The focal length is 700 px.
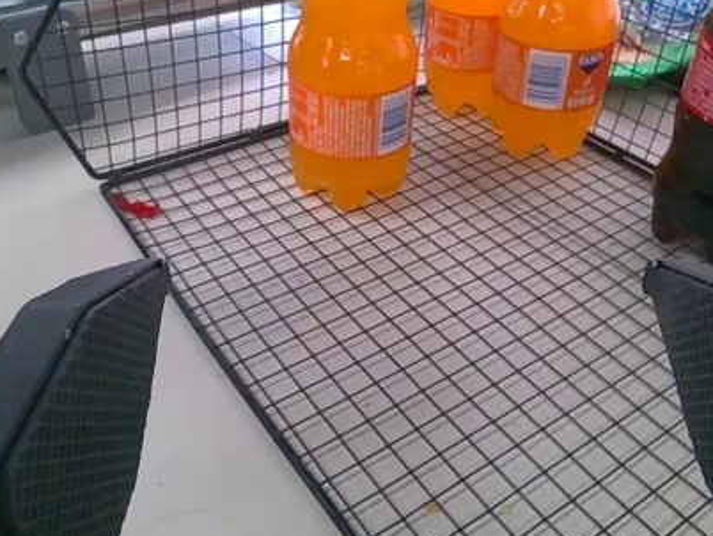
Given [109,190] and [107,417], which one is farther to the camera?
[109,190]

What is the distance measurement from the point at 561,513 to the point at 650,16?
1.449ft

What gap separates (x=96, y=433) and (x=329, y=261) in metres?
0.273

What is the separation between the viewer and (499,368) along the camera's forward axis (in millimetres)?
296

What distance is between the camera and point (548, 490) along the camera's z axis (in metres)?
0.252

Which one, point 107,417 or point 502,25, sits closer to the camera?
point 107,417

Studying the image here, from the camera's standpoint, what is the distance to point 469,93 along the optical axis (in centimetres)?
44.2

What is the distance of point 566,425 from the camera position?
0.894 feet

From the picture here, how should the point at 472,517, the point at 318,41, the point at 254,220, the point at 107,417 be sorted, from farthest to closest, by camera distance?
1. the point at 254,220
2. the point at 318,41
3. the point at 472,517
4. the point at 107,417

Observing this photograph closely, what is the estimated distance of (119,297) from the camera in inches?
3.29

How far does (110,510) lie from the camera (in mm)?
78

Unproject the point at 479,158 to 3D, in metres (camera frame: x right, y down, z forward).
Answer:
(0.073, -0.065, 0.418)

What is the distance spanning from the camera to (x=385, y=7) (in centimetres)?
31.0

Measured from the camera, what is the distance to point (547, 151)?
1.392 ft

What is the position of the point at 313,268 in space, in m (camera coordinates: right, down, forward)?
(-0.021, 0.000, 0.341)

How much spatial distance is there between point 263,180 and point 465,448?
0.656 feet

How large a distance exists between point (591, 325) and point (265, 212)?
0.571 feet

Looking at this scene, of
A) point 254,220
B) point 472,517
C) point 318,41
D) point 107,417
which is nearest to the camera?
point 107,417

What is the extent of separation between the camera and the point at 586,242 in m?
0.359

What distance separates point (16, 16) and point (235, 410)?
0.260 metres

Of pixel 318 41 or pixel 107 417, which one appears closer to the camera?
pixel 107 417

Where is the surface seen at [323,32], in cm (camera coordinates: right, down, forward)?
(-1.5, -10.7, 31.5)

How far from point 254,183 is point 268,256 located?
0.218 ft
